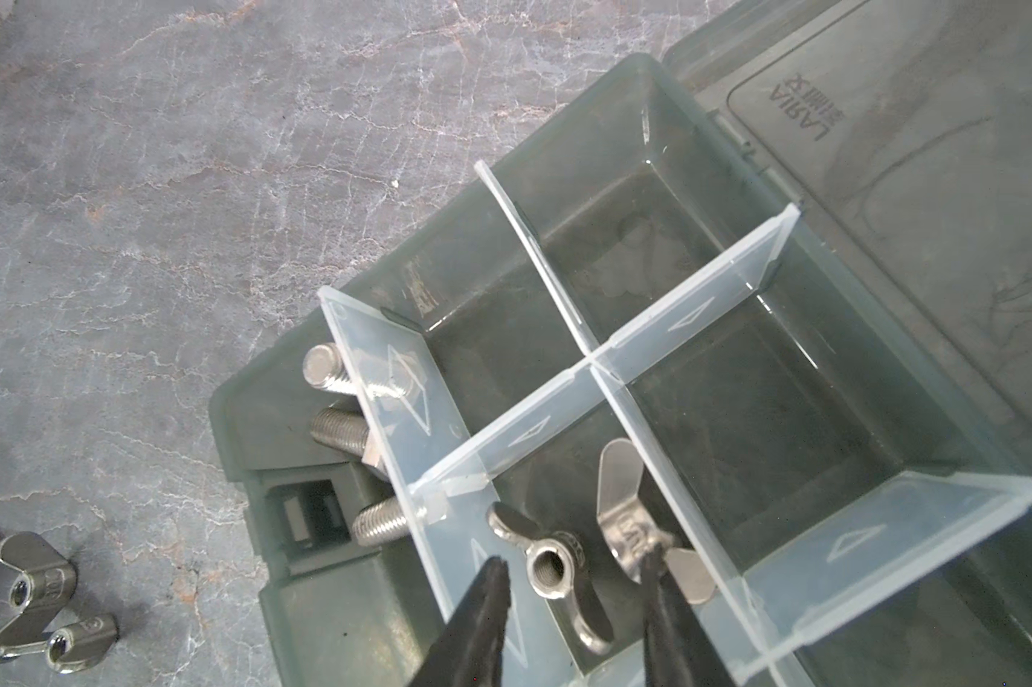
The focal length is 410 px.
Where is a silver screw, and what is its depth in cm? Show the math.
Location: (322, 368)
Edge pixels: (314, 346), (333, 391)
Span in the image = sqrt((333 - 314)**2 + (391 - 346)**2) = 49 px
Real span ~ 1.6 cm
Depth = focal length * real span / span in the image = 410 * 1.6 / 49 = 13.4 cm
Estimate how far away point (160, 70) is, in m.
0.299
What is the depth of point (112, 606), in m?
0.211
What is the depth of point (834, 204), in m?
0.154
